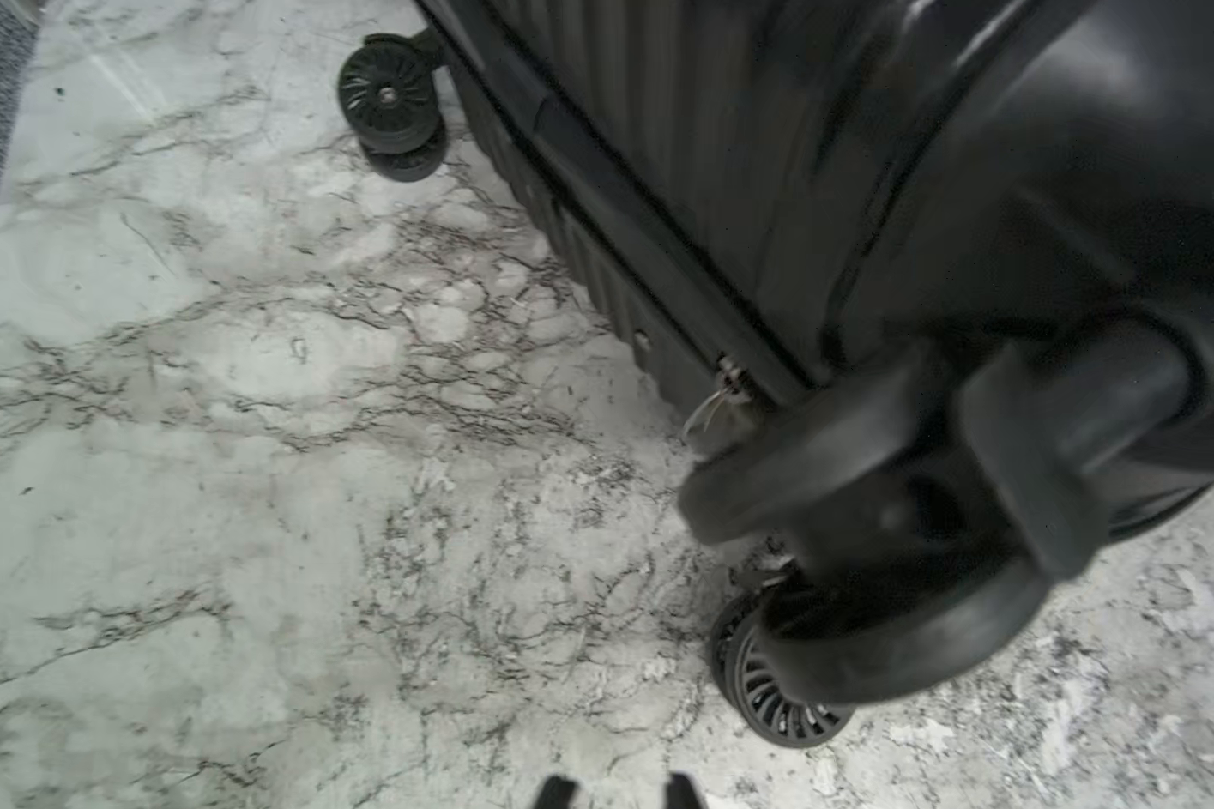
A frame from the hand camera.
| depth at the wheel at <383, 82> (inches) | 11.9 |
| grip width for the wheel at <383, 82> (inches) | 2.0 |
